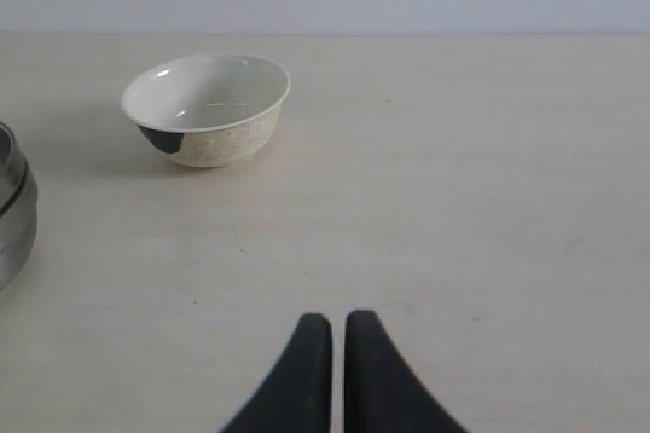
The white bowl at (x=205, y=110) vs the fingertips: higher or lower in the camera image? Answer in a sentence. The white bowl at (x=205, y=110) is higher in the camera image.
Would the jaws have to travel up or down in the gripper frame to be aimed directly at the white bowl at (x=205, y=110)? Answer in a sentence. Shift down.
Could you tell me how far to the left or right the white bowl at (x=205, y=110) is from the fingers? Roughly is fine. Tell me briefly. Estimate: 11 cm to the left.
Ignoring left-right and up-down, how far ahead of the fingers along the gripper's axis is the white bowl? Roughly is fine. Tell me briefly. Estimated 40 cm.
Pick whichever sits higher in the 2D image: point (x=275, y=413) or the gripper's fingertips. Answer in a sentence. The gripper's fingertips are higher in the 2D image.
